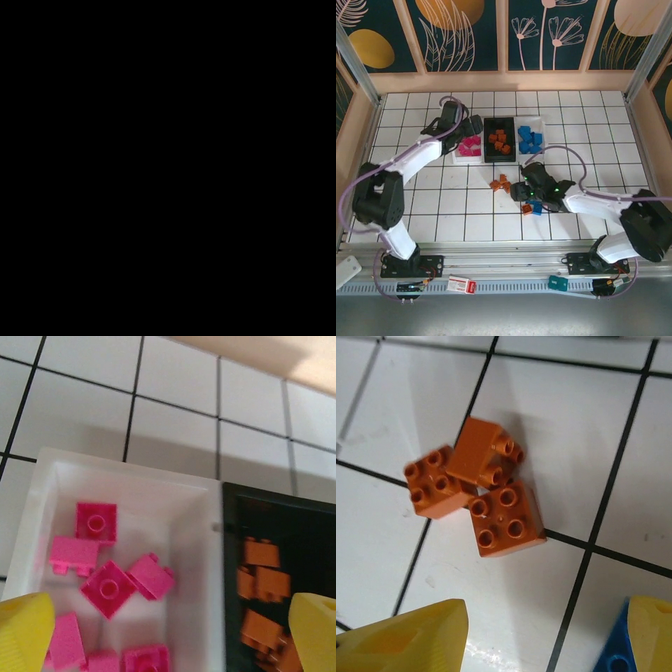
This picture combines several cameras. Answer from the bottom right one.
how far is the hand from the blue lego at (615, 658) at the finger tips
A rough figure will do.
Distance from the claw tips to the blue lego at (615, 658) is estimated at 5 cm.
